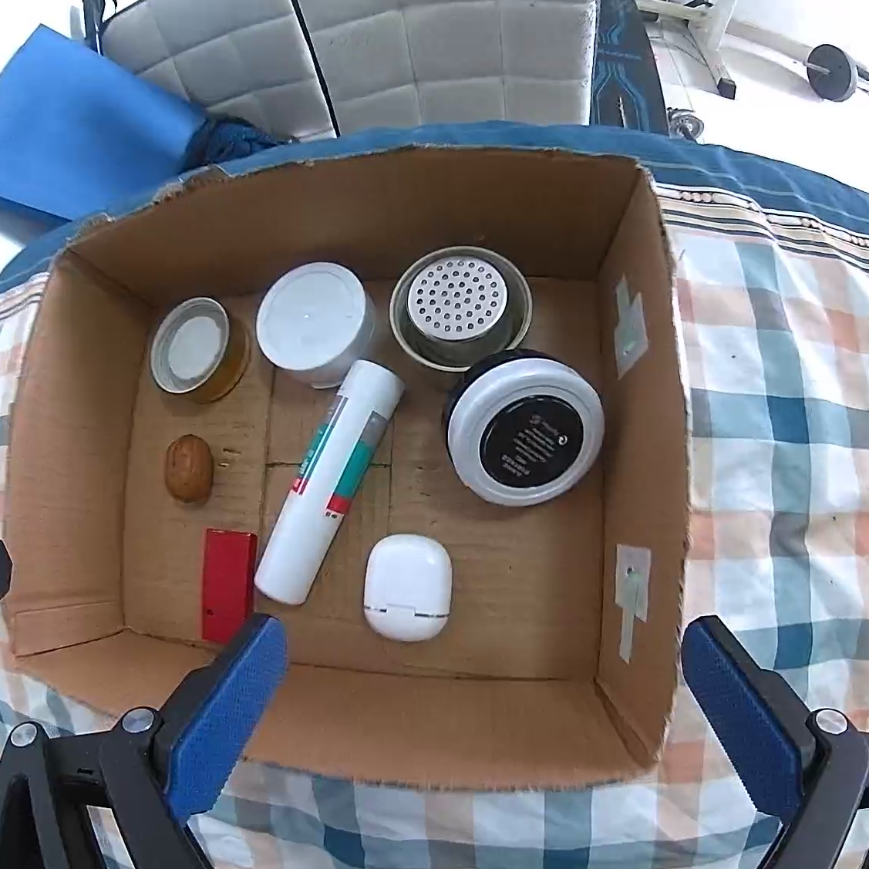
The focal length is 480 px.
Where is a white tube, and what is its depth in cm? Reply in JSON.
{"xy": [331, 484], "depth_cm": 21.5}
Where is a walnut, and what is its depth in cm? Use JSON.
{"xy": [187, 467], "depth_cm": 21.9}
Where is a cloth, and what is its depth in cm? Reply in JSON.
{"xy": [826, 438], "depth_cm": 22.9}
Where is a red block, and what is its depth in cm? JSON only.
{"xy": [227, 580], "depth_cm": 22.9}
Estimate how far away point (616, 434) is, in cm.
21.2
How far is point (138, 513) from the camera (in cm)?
24.0
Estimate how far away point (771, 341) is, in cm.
23.4
